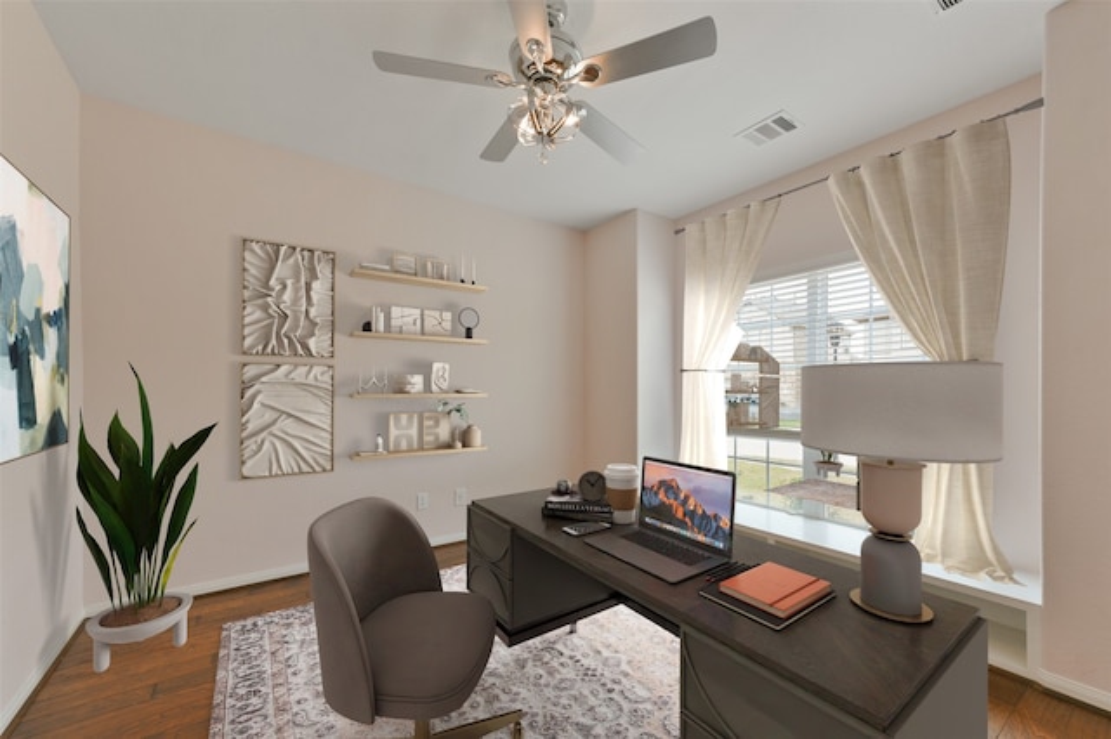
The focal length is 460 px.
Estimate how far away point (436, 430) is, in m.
3.409
